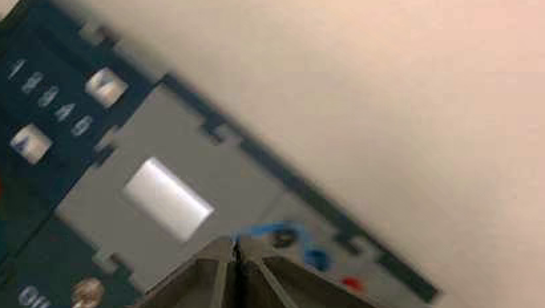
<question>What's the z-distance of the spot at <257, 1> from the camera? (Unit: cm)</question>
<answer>Around 42 cm.</answer>
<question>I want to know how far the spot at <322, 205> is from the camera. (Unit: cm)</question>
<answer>Its depth is about 32 cm.</answer>
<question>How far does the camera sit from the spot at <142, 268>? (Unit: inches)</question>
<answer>13 in.</answer>
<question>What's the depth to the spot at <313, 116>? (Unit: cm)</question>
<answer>41 cm or so.</answer>
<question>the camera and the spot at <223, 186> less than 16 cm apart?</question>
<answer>nope</answer>
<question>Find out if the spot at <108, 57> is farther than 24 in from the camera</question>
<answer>nope</answer>
